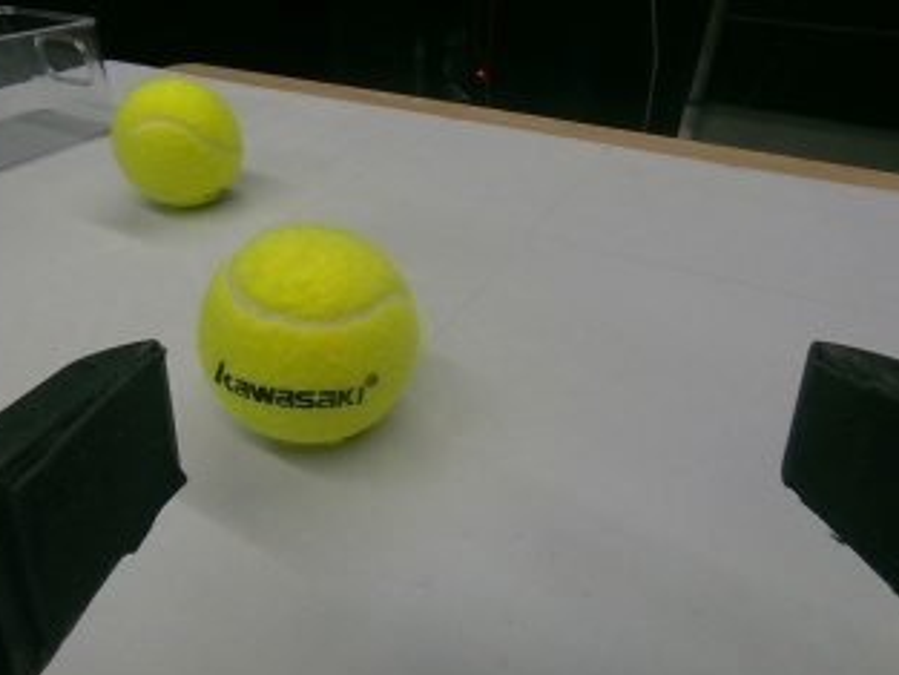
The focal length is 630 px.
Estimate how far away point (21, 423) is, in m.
0.065
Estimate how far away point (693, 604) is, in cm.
15.7
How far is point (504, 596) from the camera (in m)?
0.158
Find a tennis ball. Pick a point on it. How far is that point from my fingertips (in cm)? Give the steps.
Where the fingertips would meet: pixel (476, 380), depth ≈ 11.2 cm
Tennis ball: pixel (308, 308), depth ≈ 16.6 cm
Ahead = object depth - fingertip depth = 16.6 - 11.2 = 5.4 cm
Right of the fingertips ≈ -4.0 cm
Down from the fingertips ≈ -1.6 cm
Distance = sqrt(ahead^2 + right^2 + down^2) = sqrt(5.4^2 + (-4.0)^2 + (-1.6)^2) = 6.9 cm
